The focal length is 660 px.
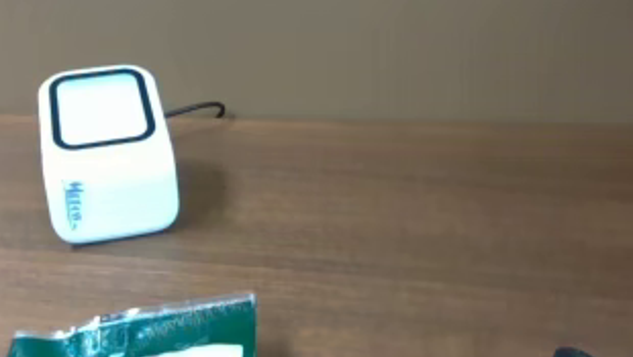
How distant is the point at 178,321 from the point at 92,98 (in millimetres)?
206

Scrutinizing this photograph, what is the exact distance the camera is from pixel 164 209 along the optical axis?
45.6 cm

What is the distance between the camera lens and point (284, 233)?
0.468 meters

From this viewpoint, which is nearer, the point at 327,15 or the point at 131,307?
the point at 131,307

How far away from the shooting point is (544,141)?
23.85 inches

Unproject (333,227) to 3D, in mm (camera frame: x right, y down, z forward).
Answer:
(10, 34, 475)

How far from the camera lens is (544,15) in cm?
58.8

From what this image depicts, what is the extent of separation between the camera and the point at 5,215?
477 mm

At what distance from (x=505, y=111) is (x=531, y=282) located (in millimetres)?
241

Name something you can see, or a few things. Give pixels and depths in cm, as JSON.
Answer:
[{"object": "scanner", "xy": [109, 154], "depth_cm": 43.7}]

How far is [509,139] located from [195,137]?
27.7 cm

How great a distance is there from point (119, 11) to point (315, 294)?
34.3 cm

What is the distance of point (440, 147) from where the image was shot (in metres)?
0.590

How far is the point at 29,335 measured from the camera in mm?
357

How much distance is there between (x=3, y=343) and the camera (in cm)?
36.0

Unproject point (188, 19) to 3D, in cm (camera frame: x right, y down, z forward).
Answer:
(-11.9, -14.7, 59.7)

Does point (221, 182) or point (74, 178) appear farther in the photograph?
point (221, 182)
